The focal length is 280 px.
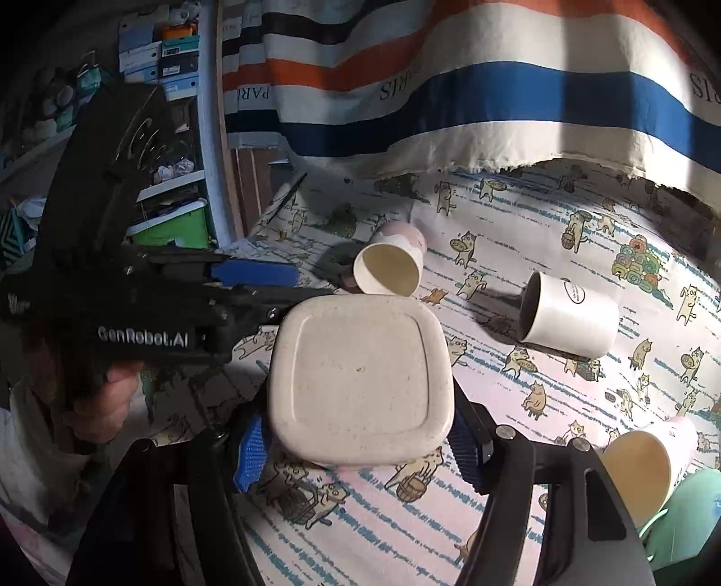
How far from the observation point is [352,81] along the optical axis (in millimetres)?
360

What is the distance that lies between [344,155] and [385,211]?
0.393 feet

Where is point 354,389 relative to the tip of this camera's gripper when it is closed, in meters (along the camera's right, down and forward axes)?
(-0.003, -0.008, -0.041)

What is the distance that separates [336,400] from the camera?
0.086 m

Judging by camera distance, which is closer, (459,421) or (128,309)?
(128,309)

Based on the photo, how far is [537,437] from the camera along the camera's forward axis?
0.588ft

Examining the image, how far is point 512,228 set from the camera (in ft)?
1.049

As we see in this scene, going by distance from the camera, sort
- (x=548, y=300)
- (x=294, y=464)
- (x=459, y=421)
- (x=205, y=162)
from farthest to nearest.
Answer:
(x=205, y=162) → (x=548, y=300) → (x=294, y=464) → (x=459, y=421)

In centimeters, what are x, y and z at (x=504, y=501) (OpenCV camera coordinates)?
(3.4, 4.7, 4.7)

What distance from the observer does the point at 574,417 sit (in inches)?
7.34

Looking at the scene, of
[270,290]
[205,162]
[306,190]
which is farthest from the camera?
[205,162]

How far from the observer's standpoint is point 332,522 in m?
0.141

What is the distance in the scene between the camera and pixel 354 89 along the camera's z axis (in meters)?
0.367

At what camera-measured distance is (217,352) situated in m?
0.079

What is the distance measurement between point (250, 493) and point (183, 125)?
149.7 centimetres

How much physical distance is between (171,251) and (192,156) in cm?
132.6

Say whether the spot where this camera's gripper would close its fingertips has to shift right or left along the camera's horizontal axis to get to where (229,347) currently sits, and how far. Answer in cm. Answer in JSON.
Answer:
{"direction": "left", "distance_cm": 4.4}

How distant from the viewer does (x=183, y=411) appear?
0.700 ft

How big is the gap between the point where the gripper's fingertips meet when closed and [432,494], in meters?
0.111

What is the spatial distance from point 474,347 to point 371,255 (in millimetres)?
163

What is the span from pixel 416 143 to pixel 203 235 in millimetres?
1323

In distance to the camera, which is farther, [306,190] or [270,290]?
[306,190]

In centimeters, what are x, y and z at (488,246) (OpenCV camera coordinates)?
(17.9, -8.1, 35.3)

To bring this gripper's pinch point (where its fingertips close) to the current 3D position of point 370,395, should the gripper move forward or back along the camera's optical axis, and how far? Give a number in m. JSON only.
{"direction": "back", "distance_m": 0.042}

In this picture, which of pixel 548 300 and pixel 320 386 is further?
pixel 548 300

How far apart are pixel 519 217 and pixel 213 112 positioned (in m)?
1.437

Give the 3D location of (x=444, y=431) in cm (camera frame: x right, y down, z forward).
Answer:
(2.7, 4.1, 7.9)
